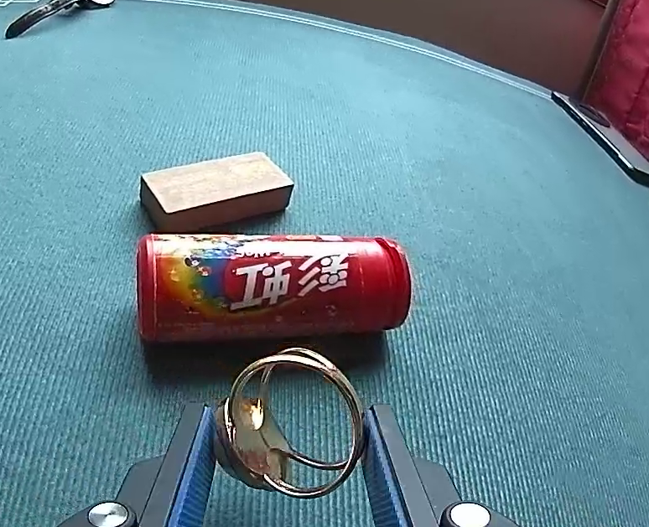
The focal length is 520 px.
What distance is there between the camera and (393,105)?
351 millimetres

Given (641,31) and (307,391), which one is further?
(641,31)

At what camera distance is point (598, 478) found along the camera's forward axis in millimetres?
169

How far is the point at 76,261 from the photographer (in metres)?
0.17

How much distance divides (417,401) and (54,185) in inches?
6.73

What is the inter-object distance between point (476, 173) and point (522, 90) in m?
0.27

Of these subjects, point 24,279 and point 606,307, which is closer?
point 24,279

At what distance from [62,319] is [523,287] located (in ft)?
0.66

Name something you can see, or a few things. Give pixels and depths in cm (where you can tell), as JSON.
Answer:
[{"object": "wristwatch", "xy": [65, 3], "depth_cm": 33.3}, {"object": "wooden block", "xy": [216, 188], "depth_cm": 20.3}, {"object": "red can", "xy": [272, 287], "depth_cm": 15.6}, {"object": "gold ring-shaped ornament", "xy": [293, 420]}]

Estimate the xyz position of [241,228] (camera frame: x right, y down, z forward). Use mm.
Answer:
(-34, -15, 211)

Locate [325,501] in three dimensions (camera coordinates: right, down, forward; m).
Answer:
(0.001, 0.068, 0.137)

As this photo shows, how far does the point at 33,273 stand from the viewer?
6.44 inches

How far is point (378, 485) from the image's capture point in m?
0.09

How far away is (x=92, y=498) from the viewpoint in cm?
11.7

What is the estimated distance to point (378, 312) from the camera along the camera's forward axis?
172mm

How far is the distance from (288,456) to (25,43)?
33.7 centimetres

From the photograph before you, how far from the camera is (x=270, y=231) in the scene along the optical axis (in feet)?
0.70

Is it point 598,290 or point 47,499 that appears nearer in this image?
point 47,499
